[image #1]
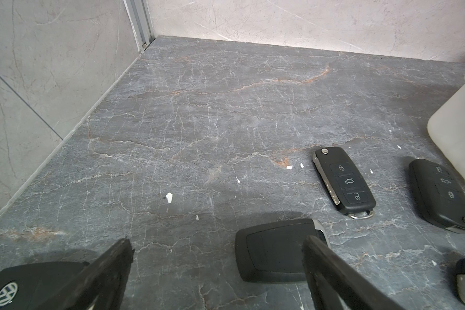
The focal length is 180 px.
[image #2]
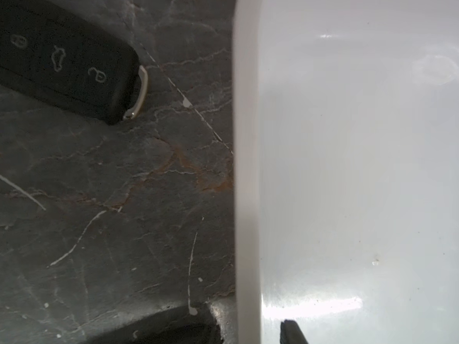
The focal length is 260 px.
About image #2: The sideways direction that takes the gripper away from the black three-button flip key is right.
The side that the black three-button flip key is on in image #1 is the right.
